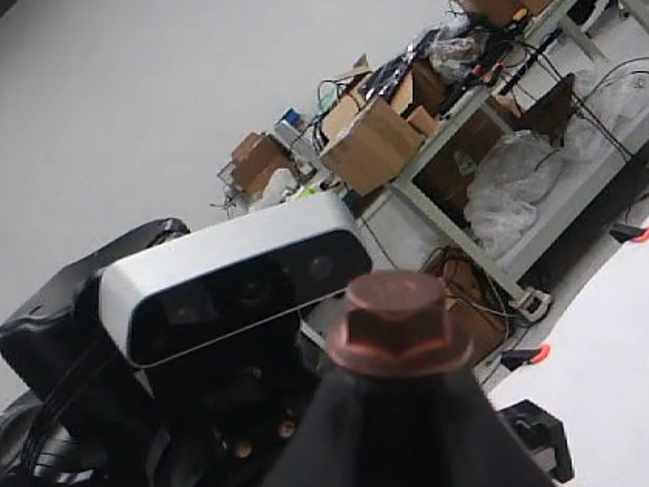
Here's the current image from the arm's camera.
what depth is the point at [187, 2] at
The point at [187, 2] sits about 135.2 in away.
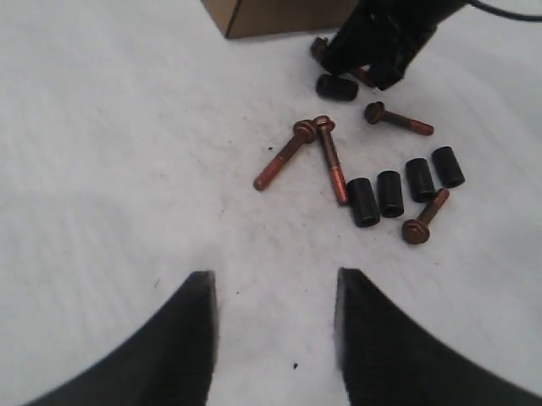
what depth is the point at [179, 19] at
The point at [179, 19] sits about 13.9 in away.
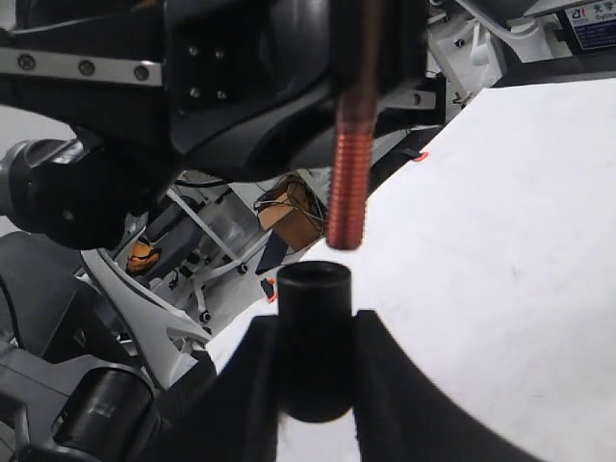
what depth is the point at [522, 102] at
The point at [522, 102] sits about 26.9 in away.
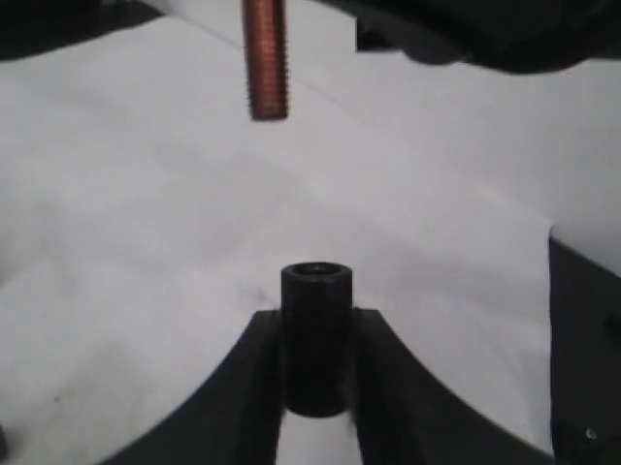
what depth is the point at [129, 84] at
The point at [129, 84] sits about 22.8 in away.
